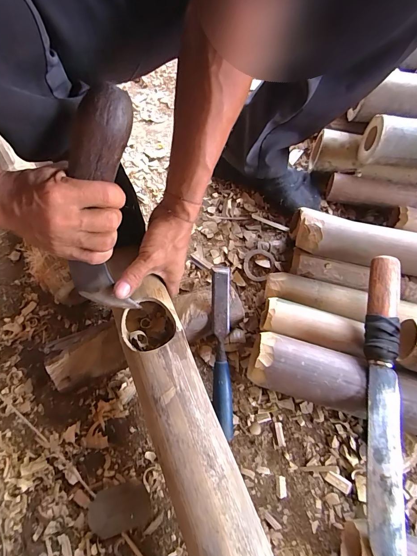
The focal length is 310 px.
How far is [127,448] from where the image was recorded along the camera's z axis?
15.57 inches

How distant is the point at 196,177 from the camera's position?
0.334 meters

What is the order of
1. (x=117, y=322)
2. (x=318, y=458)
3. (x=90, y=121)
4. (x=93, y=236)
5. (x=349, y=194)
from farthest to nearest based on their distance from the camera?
1. (x=349, y=194)
2. (x=318, y=458)
3. (x=117, y=322)
4. (x=93, y=236)
5. (x=90, y=121)

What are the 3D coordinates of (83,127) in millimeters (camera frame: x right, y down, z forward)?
(-104, -125, 260)

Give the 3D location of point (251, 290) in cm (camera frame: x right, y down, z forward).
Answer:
(7.0, 2.2, 50.8)

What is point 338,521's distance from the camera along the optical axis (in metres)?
0.380

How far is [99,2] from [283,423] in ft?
1.688

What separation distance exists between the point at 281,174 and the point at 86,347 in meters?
0.411

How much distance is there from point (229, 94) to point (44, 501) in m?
0.509

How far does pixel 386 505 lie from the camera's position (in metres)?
0.324

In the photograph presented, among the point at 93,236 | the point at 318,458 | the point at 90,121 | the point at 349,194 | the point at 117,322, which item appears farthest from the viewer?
the point at 349,194

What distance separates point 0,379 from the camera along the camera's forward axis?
42.8 centimetres

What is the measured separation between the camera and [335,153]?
535 mm

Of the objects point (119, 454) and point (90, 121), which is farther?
point (119, 454)

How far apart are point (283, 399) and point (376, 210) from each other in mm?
370

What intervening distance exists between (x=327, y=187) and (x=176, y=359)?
1.396 feet

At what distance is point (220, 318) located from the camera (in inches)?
16.53

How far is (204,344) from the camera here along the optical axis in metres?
0.464

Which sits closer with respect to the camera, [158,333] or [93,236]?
[93,236]

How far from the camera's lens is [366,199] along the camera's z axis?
0.537 meters

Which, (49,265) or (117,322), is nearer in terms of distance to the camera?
(117,322)

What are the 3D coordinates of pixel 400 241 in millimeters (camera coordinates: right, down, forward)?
(262, -48, 434)

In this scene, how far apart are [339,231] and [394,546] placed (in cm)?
36.3
